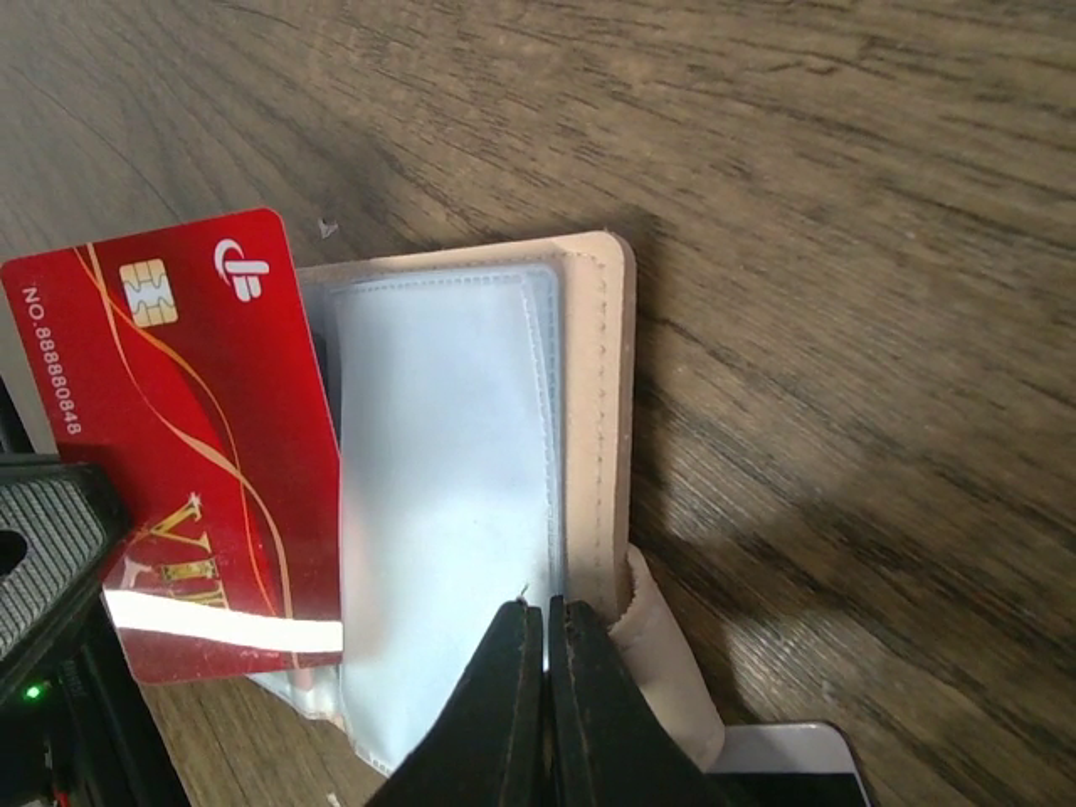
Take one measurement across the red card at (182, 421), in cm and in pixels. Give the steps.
Real size ≈ 8.6 cm
Edges: (138, 234), (243, 674)
Apparent size = √((243 - 138)² + (674 - 234)²) = 452 px
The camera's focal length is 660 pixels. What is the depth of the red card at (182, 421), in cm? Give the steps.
Depth = focal length × real size / apparent size = 660 × 8.6 / 452 = 12.6 cm
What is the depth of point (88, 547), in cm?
11.8
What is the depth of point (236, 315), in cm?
11.4
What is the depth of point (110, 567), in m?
0.125
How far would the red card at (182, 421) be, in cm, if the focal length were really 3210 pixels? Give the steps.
Depth = focal length × real size / apparent size = 3210 × 8.6 / 452 = 61.1 cm
